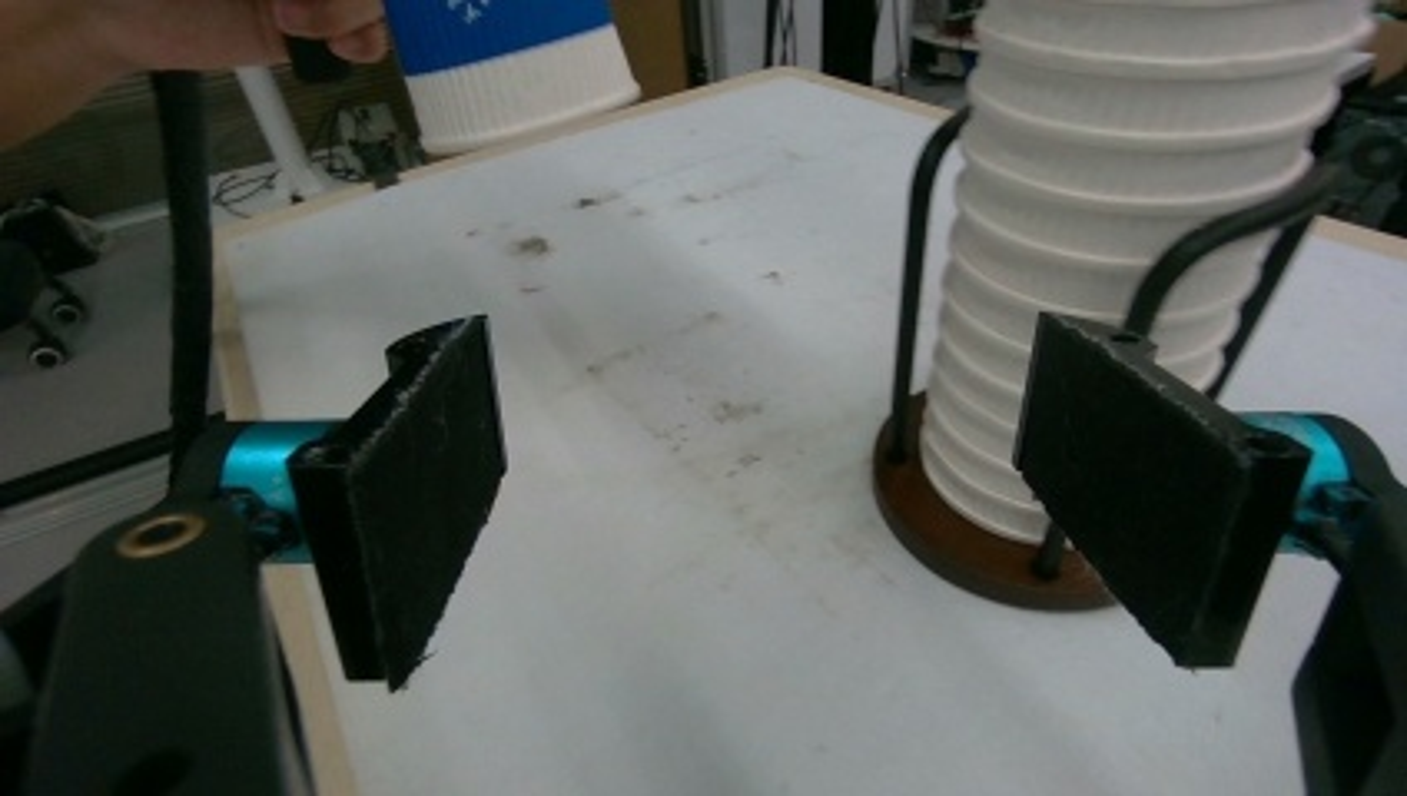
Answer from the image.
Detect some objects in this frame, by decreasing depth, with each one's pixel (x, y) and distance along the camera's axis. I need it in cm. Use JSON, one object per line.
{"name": "white paper cup", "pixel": [1023, 522], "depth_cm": 22.4}
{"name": "white paper cup", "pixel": [997, 475], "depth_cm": 22.1}
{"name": "white paper cup", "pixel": [993, 436], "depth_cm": 21.4}
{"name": "white paper cup", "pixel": [1000, 396], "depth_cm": 20.6}
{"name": "white paper cup", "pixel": [1007, 359], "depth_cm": 19.8}
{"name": "white paper cup", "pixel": [1000, 310], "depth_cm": 19.3}
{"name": "white paper cup", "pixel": [1202, 369], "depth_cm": 19.2}
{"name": "white paper cup", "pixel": [1050, 276], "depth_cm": 17.7}
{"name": "white paper cup", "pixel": [1027, 213], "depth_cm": 17.5}
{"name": "white paper cup", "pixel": [1153, 200], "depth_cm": 15.7}
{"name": "white paper cup", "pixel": [1123, 174], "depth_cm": 15.6}
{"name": "white paper cup", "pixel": [1119, 111], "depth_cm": 14.9}

